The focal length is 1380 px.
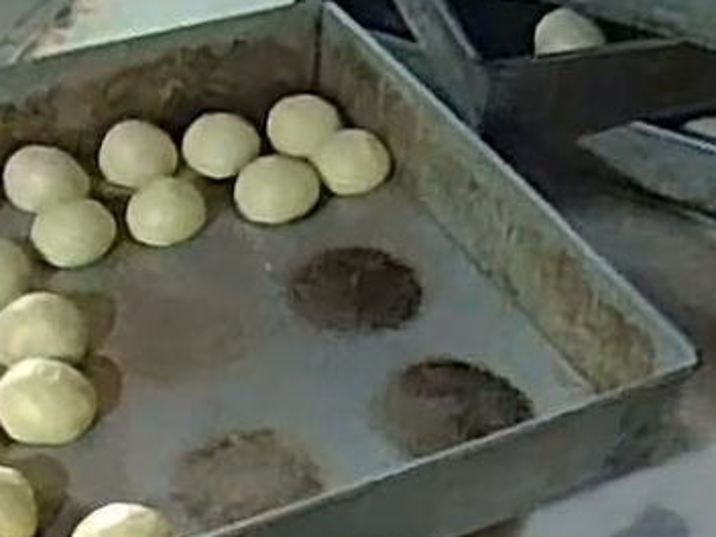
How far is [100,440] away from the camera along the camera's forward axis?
714mm

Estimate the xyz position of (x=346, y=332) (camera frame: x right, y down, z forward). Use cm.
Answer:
(-0.7, 3.8, 80.5)

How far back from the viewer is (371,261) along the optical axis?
0.847 meters

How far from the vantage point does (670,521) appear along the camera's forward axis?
2.537 ft

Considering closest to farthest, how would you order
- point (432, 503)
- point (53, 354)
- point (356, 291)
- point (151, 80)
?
point (432, 503) → point (53, 354) → point (356, 291) → point (151, 80)

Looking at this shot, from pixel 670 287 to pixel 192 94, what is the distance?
353 millimetres

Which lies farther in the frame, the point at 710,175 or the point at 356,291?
the point at 710,175

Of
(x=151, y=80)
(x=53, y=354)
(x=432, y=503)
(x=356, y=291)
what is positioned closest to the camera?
(x=432, y=503)

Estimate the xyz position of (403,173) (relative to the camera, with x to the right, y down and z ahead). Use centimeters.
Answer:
(2.8, -6.0, 90.2)

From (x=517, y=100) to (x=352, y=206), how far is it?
13.3 centimetres

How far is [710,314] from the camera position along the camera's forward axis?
3.096 feet

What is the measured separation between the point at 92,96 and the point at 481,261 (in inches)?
11.10

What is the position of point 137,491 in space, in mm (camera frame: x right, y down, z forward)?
(-112, 113, 684)

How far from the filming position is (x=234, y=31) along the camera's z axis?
939mm

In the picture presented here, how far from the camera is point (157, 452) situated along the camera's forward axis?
710mm

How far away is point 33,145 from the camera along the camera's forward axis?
887 mm

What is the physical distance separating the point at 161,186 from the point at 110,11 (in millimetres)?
447

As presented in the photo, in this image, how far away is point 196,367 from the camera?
2.515ft

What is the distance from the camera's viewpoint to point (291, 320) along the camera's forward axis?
2.644 feet

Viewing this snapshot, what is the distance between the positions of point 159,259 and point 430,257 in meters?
0.166

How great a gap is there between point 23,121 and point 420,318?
0.972 feet
